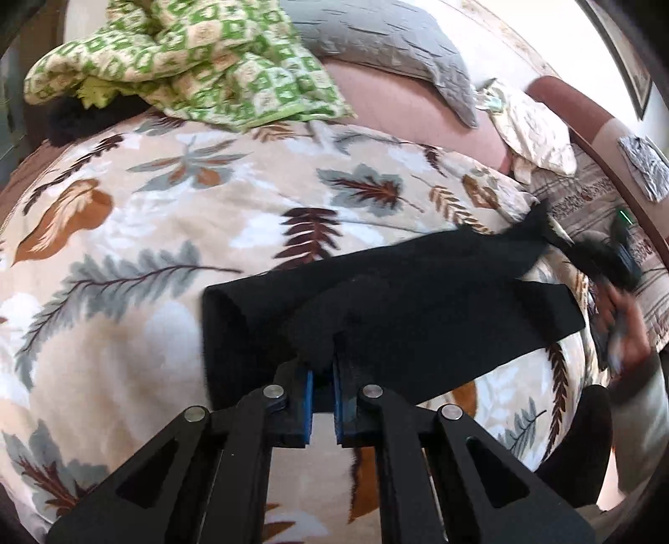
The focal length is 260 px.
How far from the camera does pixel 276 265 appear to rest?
223 millimetres

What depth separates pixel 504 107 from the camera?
540 millimetres

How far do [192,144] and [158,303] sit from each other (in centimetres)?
26.0

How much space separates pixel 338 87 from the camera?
481 millimetres

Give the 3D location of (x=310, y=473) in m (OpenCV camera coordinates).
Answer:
(-0.007, 0.127, 0.128)

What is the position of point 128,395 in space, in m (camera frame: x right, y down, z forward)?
(-0.123, 0.077, 0.116)

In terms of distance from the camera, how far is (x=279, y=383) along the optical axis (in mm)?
84

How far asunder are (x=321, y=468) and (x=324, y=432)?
0.085ft

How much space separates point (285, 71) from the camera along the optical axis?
348 mm

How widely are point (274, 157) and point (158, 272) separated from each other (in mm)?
229

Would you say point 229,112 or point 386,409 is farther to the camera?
point 229,112

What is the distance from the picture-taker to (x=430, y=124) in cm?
55.4

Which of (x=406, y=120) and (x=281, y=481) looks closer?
(x=281, y=481)

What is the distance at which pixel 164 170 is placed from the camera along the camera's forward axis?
26.2 cm

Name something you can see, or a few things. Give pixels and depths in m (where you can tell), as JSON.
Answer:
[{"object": "leaf-print blanket", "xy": [167, 218], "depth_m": 0.211}, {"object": "grey pillow", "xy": [376, 37]}, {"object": "crumpled green-checked blanket", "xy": [188, 62]}, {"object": "striped cover", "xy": [593, 201]}, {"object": "cream pillow", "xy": [531, 125]}]

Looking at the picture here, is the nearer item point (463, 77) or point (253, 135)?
point (253, 135)

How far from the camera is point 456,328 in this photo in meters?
0.212

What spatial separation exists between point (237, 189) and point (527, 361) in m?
0.394
